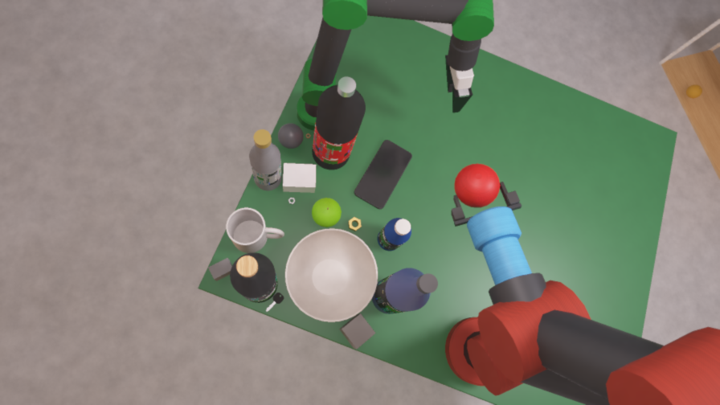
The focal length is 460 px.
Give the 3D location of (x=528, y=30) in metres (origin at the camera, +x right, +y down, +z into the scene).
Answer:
(0.760, -0.775, 2.097)

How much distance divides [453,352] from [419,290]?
30.5 centimetres

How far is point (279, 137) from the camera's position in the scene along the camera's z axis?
1025 millimetres

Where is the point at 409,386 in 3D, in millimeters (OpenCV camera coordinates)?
(173, 642, 1623)

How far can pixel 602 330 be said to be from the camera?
55.3cm

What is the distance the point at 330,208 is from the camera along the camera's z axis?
38.56 inches

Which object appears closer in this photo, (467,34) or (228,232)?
(467,34)

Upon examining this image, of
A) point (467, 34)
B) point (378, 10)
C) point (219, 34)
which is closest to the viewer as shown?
point (378, 10)

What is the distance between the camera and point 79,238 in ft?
5.217

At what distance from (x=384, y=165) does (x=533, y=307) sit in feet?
1.754

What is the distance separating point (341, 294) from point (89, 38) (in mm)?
1519

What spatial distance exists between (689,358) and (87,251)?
1683mm

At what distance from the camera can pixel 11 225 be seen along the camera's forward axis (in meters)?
1.569

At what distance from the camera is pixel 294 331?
5.295 feet

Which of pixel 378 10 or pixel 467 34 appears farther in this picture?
pixel 467 34

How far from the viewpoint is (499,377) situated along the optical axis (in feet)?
2.575

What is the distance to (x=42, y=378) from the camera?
146.6cm

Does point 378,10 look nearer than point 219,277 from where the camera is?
Yes

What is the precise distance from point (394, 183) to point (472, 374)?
441 mm

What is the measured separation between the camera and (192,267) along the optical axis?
5.311 ft

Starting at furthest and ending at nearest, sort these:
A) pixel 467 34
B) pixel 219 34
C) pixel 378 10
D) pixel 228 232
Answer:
pixel 219 34, pixel 228 232, pixel 467 34, pixel 378 10

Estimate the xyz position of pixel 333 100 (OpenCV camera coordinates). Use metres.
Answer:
(-0.047, -0.177, 0.809)

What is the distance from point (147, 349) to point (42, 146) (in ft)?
2.679
